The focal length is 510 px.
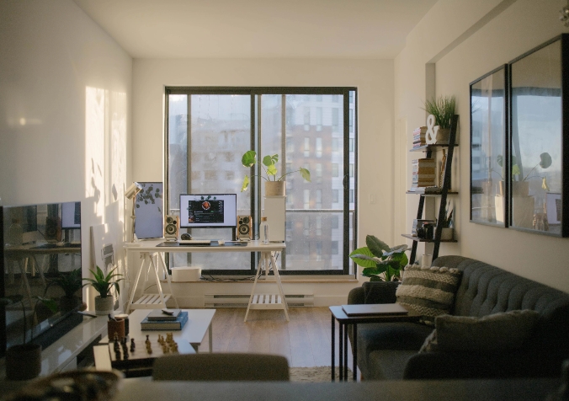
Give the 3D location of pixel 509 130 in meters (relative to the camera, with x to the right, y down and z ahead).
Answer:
(1.34, -0.41, 3.05)

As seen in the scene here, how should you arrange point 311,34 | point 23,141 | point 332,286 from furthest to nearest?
point 332,286, point 311,34, point 23,141

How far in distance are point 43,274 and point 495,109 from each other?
299 cm

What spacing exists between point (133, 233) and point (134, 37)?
6.48 ft

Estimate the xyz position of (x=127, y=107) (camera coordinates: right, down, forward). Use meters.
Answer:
(-1.71, -1.01, 5.57)

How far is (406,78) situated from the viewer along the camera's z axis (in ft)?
17.2

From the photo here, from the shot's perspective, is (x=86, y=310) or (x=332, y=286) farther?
(x=332, y=286)

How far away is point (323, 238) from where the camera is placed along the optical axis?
600 cm

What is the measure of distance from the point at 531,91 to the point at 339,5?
1895 mm

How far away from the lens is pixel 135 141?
574cm

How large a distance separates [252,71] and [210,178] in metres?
1.31

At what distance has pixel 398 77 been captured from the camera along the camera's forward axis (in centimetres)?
564

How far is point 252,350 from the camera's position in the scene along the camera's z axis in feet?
13.9

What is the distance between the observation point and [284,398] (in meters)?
0.85

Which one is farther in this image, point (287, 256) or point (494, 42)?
point (287, 256)

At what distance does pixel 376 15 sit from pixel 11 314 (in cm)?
356

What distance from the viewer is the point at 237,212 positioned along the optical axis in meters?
5.98

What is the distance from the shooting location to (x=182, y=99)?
19.6ft

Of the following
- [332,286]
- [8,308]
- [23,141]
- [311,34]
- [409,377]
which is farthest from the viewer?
[332,286]

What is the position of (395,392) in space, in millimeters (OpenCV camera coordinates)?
(189, 328, 873)

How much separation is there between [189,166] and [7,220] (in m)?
3.30

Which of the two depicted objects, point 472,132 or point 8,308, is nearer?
point 8,308

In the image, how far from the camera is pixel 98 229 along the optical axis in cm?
453
